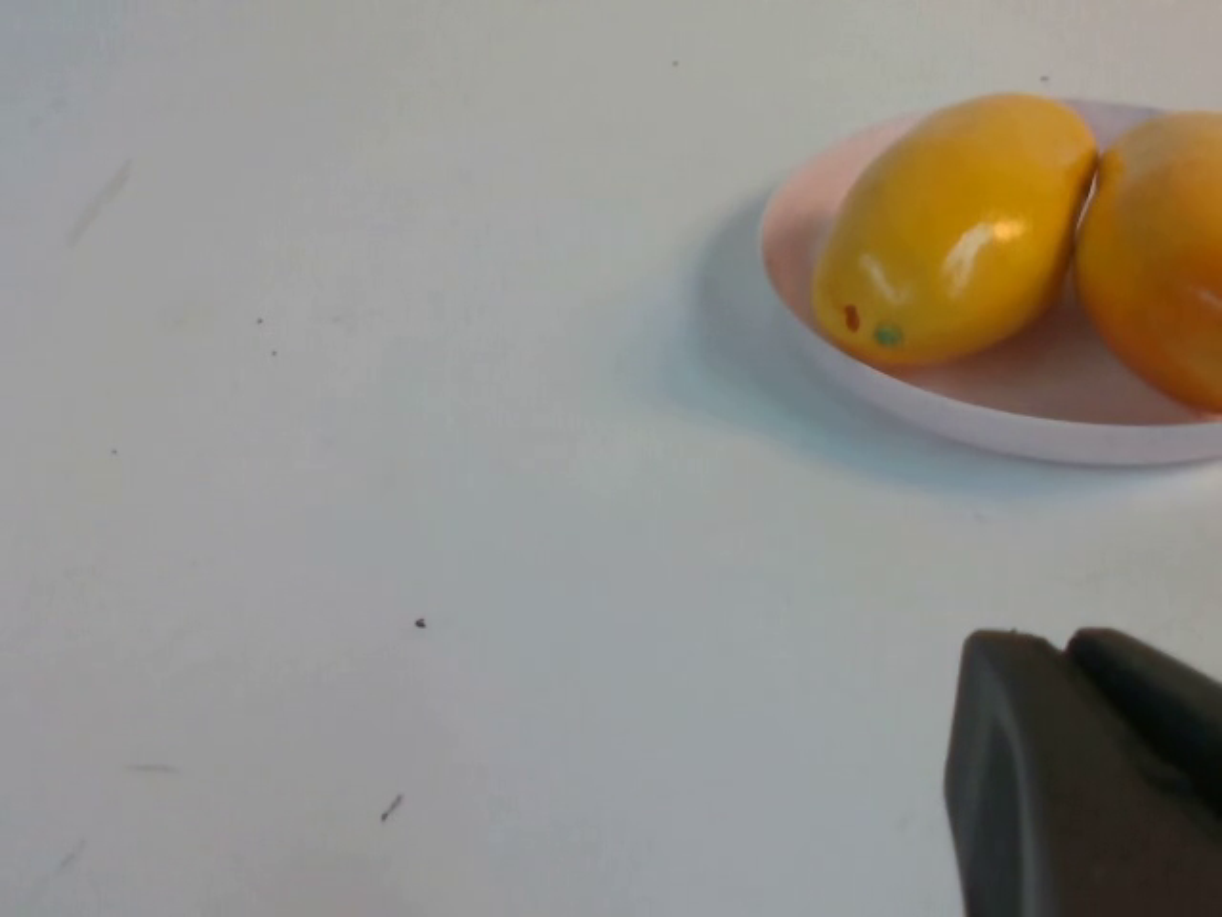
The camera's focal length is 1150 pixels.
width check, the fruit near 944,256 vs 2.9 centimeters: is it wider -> yes
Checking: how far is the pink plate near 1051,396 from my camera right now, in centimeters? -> around 32.0 centimeters
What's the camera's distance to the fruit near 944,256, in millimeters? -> around 297 millimeters
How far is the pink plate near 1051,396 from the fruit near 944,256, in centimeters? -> around 5.5 centimeters
